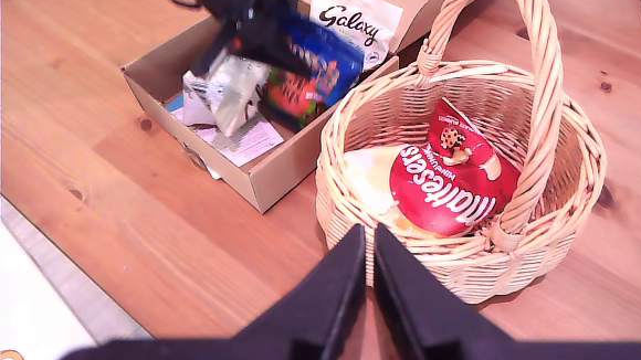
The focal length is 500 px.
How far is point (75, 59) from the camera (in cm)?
61.3
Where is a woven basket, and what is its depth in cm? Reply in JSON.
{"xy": [542, 130], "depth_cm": 26.7}
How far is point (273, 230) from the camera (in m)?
0.47
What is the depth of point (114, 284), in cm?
43.8
